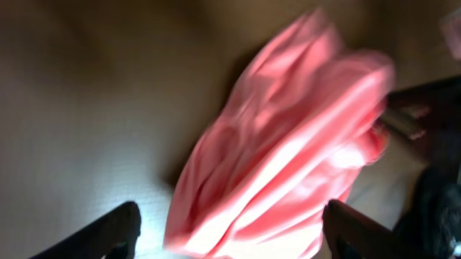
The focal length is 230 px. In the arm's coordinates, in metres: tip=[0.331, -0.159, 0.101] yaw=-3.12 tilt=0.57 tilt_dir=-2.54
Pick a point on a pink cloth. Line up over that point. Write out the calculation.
Pink cloth: at (285, 147)
Spot straight below the gripper: (167, 152)
Gap right in the image: about 0.077 m
Gap up in the image: about 0.007 m
Image right, in the arm's axes = (cos(yaw), sin(yaw)) = (cos(-3.12), sin(-3.12)) = (-1.000, -0.022)
Image up, in the arm's axes = (-sin(yaw), cos(yaw)) = (0.022, -1.000)
Move = gap right * image right + gap up * image up = 0.077 * (-1.000, -0.022) + 0.007 * (0.022, -1.000) = (-0.077, -0.009) m
Goal = tip + move = (0.331, -0.159) + (-0.077, -0.009) = (0.254, -0.168) m
Distance to move = sqrt((-0.077)^2 + (-0.009)^2) = 0.078 m
Already lined up (within 0.02 m)? 0.078 >= 0.02, so no
